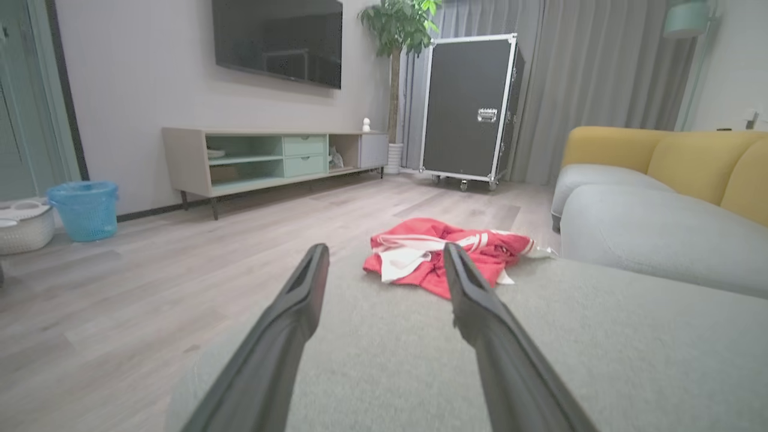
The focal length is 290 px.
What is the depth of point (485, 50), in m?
2.394
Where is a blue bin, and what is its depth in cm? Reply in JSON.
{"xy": [83, 210], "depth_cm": 126.9}
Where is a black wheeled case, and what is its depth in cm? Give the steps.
Position in the image: (471, 108)
Edges: (425, 106), (506, 113)
Apparent size = sqrt((506 - 425)^2 + (113 - 106)^2) = 81 px
Real size: about 72.3 cm
Distance = focal length * real size / apparent size = 290 * 72.3 / 81 = 258.9 cm
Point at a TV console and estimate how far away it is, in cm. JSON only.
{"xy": [269, 158], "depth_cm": 195.9}
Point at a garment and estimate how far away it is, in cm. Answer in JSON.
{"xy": [433, 275], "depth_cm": 39.2}
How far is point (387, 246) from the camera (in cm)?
46.1
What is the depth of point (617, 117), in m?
2.978
